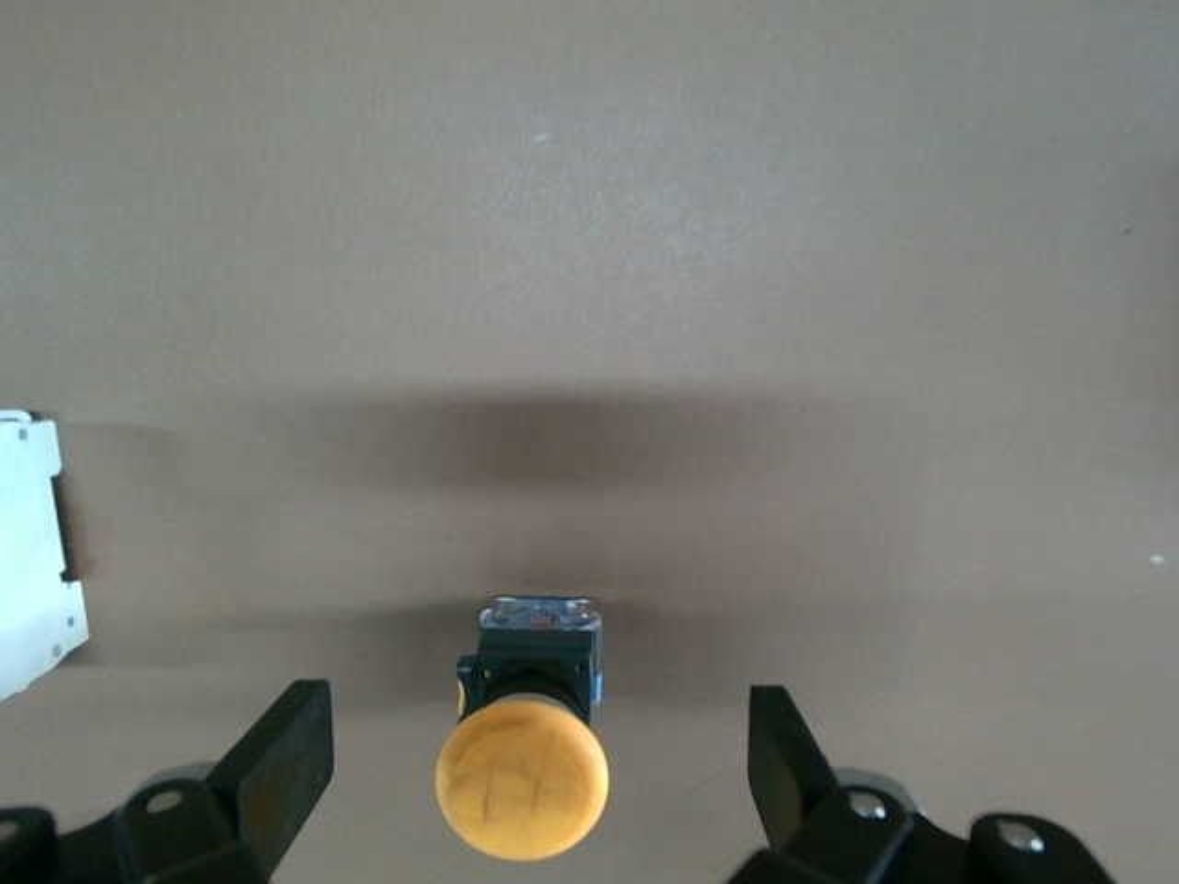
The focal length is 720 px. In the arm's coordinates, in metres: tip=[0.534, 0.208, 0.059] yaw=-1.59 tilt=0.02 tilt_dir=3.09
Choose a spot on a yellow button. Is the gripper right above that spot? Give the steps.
Yellow button: pixel (522, 783)
Spot straight below the gripper: (547, 704)
Error right in the picture ≈ -0.006 m
Error up in the picture ≈ -0.015 m
Picture right, in the arm's axes = (cos(yaw), sin(yaw)) = (cos(-1.59), sin(-1.59)) = (-0.019, -1.000)
Picture up, in the arm's axes = (-sin(yaw), cos(yaw)) = (1.000, -0.019)
Move = error right × picture right + error up × picture up = -0.006 × (-0.019, -1.000) + (-0.015) × (1.000, -0.019) = (-0.015, 0.006) m
Goal = tip + move = (0.534, 0.208) + (-0.015, 0.006) = (0.519, 0.214) m
Distance to move = √((-0.015)² + 0.006²) = 0.016 m
Lined up (within 0.02 m)? 0.016 < 0.02, so yes
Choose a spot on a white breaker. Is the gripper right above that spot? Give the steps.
White breaker: pixel (30, 555)
Spot straight below the gripper: (547, 704)
Error right in the picture ≈ -0.156 m
Error up in the picture ≈ 0.021 m
Picture right, in the arm's axes = (cos(yaw), sin(yaw)) = (cos(-1.59), sin(-1.59)) = (-0.019, -1.000)
Picture up, in the arm's axes = (-sin(yaw), cos(yaw)) = (1.000, -0.019)
Move = error right × picture right + error up × picture up = -0.156 × (-0.019, -1.000) + 0.021 × (1.000, -0.019) = (0.024, 0.156) m
Goal = tip + move = (0.534, 0.208) + (0.024, 0.156) = (0.558, 0.364) m
Distance to move = √(0.024² + 0.156²) = 0.158 m
Lined up (within 0.02 m)? 0.158 ≥ 0.02, so no
